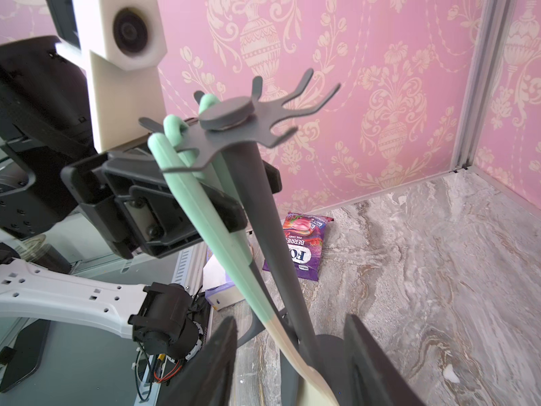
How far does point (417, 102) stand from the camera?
530 mm

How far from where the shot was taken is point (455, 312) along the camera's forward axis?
36.0cm

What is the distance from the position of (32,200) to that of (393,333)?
483 millimetres

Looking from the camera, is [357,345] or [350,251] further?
[350,251]

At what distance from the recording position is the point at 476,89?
499 millimetres

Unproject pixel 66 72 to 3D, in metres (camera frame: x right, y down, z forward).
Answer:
(-0.146, -0.088, 0.175)

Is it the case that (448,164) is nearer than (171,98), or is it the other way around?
(171,98)

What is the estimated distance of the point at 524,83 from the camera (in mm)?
419

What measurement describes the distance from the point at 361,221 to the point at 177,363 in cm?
47.8

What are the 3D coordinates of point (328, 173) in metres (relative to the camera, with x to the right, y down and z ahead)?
(0.167, -0.080, 0.632)

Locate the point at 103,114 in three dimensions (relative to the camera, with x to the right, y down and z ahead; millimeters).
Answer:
(-97, -48, 140)

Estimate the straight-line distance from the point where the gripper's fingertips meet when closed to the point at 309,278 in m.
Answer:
0.41

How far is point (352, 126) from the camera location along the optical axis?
55.8cm

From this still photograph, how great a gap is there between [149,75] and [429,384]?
471 millimetres

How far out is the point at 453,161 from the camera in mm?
628

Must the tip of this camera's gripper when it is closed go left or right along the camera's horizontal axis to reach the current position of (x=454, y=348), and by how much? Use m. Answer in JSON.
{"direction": "right", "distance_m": 0.274}

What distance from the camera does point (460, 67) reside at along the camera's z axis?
488mm

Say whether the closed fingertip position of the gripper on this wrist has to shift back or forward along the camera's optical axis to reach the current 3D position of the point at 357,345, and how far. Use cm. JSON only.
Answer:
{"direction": "back", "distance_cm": 2.2}

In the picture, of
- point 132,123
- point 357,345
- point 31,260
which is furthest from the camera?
point 31,260

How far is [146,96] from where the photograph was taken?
0.518 feet

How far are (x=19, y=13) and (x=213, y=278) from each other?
1.803 ft

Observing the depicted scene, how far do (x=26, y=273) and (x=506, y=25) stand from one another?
36.94 inches

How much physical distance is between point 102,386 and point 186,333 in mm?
205

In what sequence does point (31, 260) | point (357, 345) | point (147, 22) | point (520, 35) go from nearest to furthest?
1. point (357, 345)
2. point (147, 22)
3. point (520, 35)
4. point (31, 260)

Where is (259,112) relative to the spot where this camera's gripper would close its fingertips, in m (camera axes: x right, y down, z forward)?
(-0.013, -0.089, 0.010)

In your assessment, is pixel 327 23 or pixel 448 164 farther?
pixel 448 164

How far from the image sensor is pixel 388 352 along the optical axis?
354 mm
